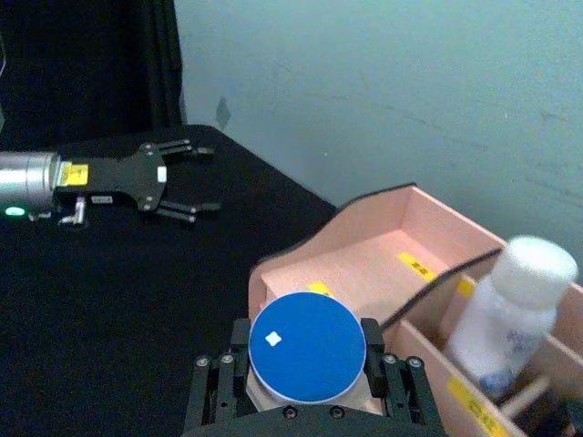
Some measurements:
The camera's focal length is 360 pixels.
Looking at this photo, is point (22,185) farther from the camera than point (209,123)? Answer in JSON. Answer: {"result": false}
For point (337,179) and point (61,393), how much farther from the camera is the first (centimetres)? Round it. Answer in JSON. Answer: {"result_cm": 26}
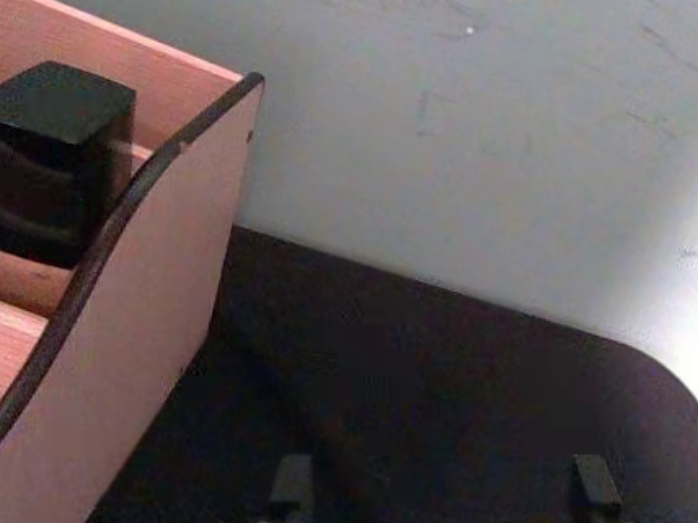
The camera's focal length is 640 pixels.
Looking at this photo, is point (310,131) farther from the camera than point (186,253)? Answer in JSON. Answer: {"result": true}
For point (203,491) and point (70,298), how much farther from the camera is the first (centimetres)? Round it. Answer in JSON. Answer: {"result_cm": 10}
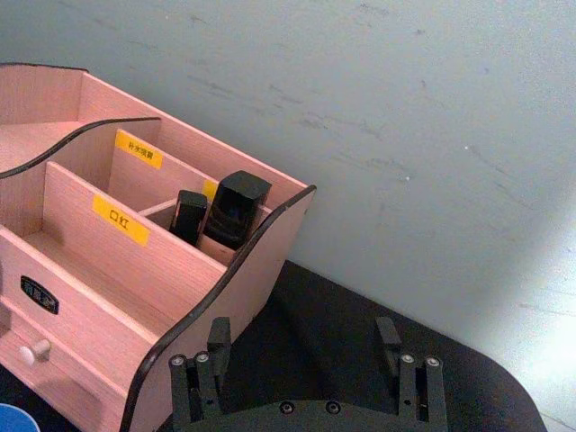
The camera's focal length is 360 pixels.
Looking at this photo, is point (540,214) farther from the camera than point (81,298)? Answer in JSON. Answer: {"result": true}
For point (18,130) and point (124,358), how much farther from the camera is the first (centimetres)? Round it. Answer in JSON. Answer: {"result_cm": 14}
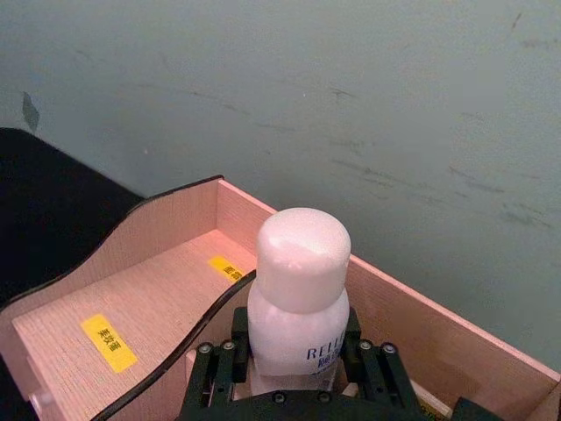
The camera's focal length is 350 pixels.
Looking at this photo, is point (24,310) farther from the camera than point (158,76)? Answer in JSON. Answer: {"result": false}
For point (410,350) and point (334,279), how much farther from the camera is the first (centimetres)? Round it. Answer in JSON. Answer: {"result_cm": 11}
